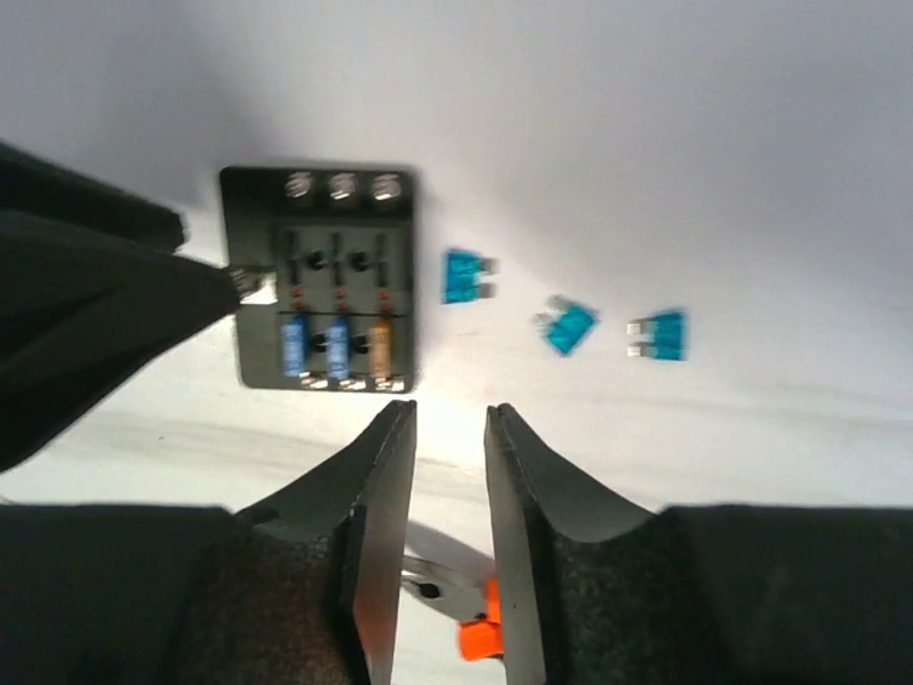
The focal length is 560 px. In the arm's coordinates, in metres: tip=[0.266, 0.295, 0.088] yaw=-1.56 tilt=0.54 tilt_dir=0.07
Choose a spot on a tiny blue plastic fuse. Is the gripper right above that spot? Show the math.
Tiny blue plastic fuse: pixel (337, 336)
Spot straight below the gripper: (453, 330)
Gap right in the image ≈ -0.041 m
Gap up in the image ≈ 0.003 m
Image right, in the arm's axes = (cos(yaw), sin(yaw)) = (cos(-1.56), sin(-1.56)) = (0.011, -1.000)
Image up, in the arm's axes = (-sin(yaw), cos(yaw)) = (1.000, 0.011)
Move = gap right × image right + gap up × image up = -0.041 × (0.011, -1.000) + 0.003 × (1.000, 0.011) = (0.003, 0.041) m
New position = tip + move = (0.266, 0.295) + (0.003, 0.041) = (0.269, 0.336) m
Length of the move = √(0.003² + 0.041²) = 0.041 m
Lined up (within 0.02 m)? 0.041 ≥ 0.02, so no
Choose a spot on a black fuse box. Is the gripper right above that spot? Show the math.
Black fuse box: pixel (321, 239)
Spot straight below the gripper: (453, 330)
Gap right in the image ≈ -0.043 m
Gap up in the image ≈ 0.038 m
Image right, in the arm's axes = (cos(yaw), sin(yaw)) = (cos(-1.56), sin(-1.56)) = (0.011, -1.000)
Image up, in the arm's axes = (-sin(yaw), cos(yaw)) = (1.000, 0.011)
Move = gap right × image right + gap up × image up = -0.043 × (0.011, -1.000) + 0.038 × (1.000, 0.011) = (0.038, 0.043) m
New position = tip + move = (0.266, 0.295) + (0.038, 0.043) = (0.304, 0.338) m
Length of the move = √(0.038² + 0.043²) = 0.057 m
Lined up (within 0.02 m)? 0.057 ≥ 0.02, so no
